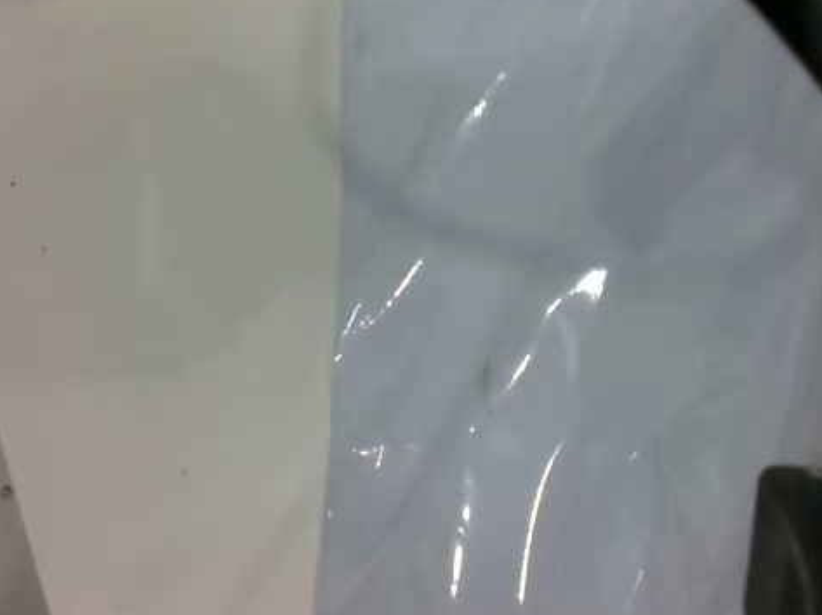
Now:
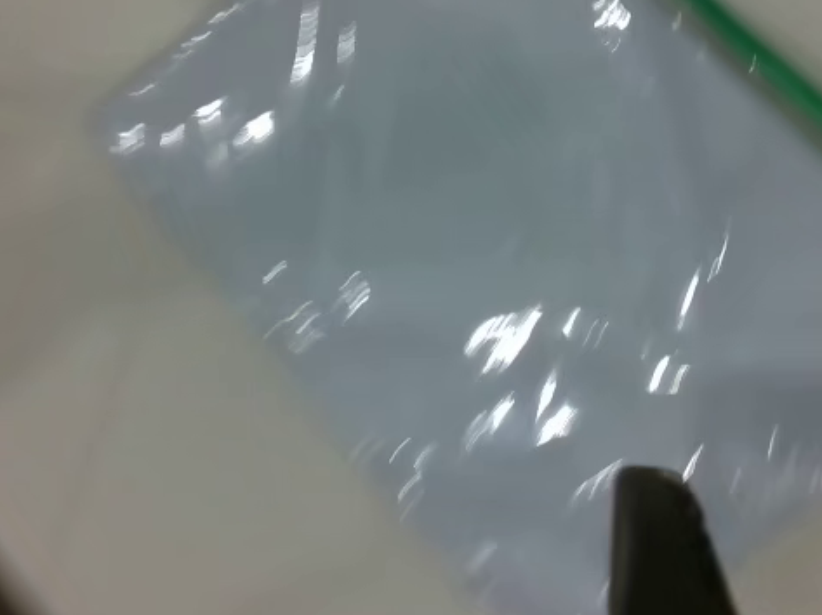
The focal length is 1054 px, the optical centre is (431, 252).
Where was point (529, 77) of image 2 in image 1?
out of view
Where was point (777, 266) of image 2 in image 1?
out of view
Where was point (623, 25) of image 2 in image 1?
out of view
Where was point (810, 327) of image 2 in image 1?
out of view
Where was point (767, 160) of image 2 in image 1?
out of view
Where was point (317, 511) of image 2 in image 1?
out of view
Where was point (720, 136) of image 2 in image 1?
out of view
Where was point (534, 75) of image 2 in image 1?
out of view
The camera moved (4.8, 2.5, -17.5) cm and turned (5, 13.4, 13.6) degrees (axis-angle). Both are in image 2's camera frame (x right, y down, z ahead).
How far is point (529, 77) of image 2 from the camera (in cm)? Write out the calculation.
Match in image 1: out of view, so can't triangulate
Estimated depth ≈ 41.0 cm
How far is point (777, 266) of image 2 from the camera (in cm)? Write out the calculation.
Match in image 1: out of view, so can't triangulate
Estimated depth ≈ 39.4 cm
